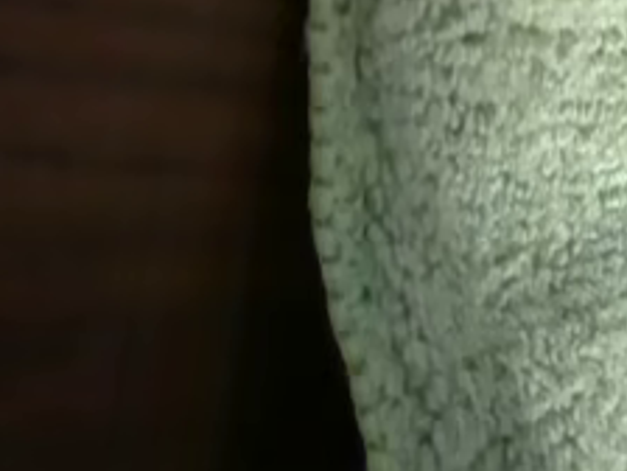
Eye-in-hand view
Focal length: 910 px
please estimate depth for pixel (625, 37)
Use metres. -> About 0.089 m.
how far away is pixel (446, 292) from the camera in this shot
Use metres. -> That's 0.082 m.
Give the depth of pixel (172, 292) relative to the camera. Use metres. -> It's roughly 0.068 m from the lens.
